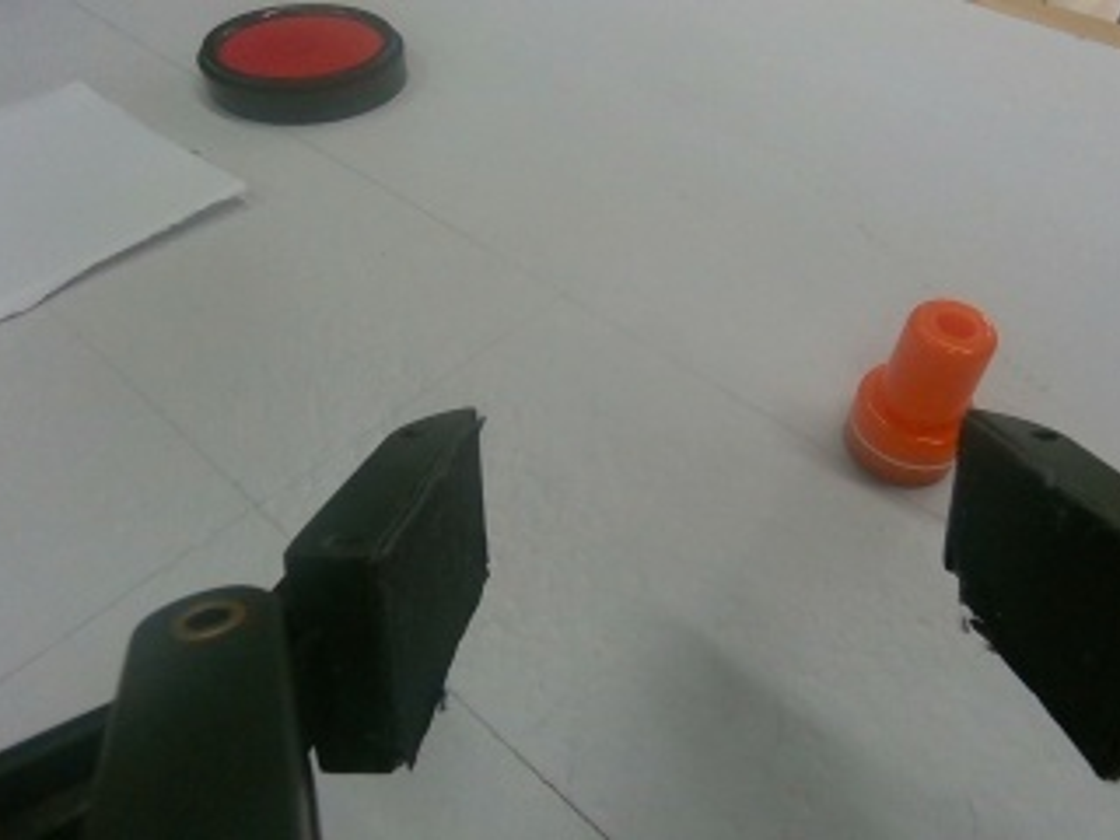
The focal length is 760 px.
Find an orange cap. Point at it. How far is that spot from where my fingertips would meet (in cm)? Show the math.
Where the fingertips would meet: at (709, 477), depth ≈ 11.2 cm
Orange cap: at (911, 404), depth ≈ 15.7 cm
Ahead = object depth - fingertip depth = 15.7 - 11.2 = 4.5 cm
Right of the fingertips ≈ 4.5 cm
Down from the fingertips ≈ -1.2 cm
Straight-line distance = sqrt(ahead^2 + right^2 + down^2) = sqrt(4.5^2 + 4.5^2 + (-1.2)^2) = 6.5 cm
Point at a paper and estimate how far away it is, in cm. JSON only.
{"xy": [50, 183], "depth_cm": 22.5}
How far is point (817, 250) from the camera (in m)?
0.225
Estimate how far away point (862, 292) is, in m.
0.214
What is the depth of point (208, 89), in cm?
26.8
